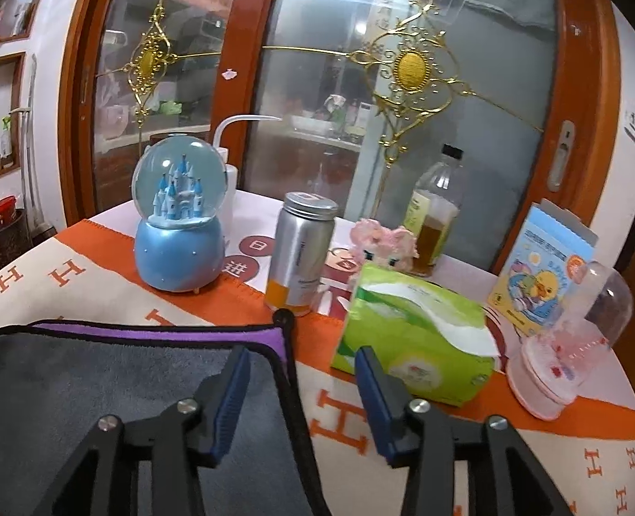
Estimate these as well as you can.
- estimated depth of the spot at pixel (x=262, y=140): 22 inches.
- sensor-to-spot at pixel (x=205, y=226) distance: 10 inches.
- nearer of the spot at pixel (x=313, y=365) and the spot at pixel (x=492, y=164): The spot at pixel (x=313, y=365).
- the spot at pixel (x=354, y=165) distance from viewpoint: 22 inches.
- farther of the spot at pixel (x=366, y=150) and the spot at pixel (x=88, y=366): The spot at pixel (x=366, y=150).
- the spot at pixel (x=205, y=226) to the spot at pixel (x=354, y=165) dist: 15 inches.
